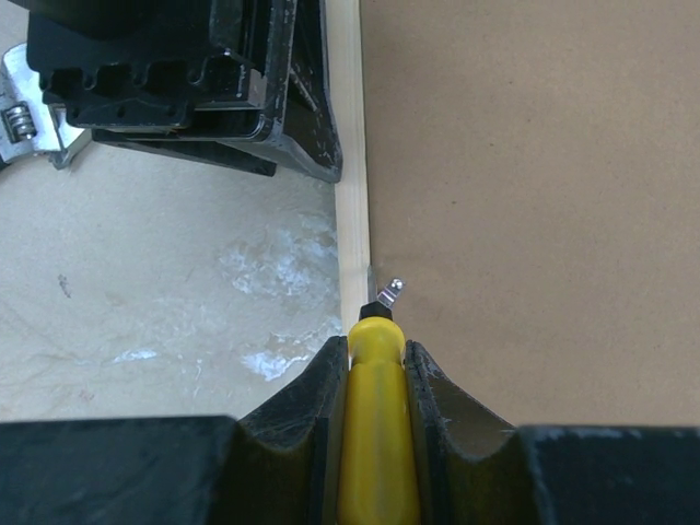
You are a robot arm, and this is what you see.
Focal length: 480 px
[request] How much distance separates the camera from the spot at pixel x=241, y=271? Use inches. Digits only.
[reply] 9.7
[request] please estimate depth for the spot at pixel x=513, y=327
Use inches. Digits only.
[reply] 9.1
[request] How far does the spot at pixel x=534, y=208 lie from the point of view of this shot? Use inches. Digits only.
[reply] 8.8
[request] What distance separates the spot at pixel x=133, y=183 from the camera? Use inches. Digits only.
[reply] 9.6
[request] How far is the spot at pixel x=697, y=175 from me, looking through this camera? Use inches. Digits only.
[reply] 8.5
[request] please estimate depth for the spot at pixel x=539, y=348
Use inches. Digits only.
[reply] 9.2
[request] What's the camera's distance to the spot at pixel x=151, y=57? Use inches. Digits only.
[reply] 5.1
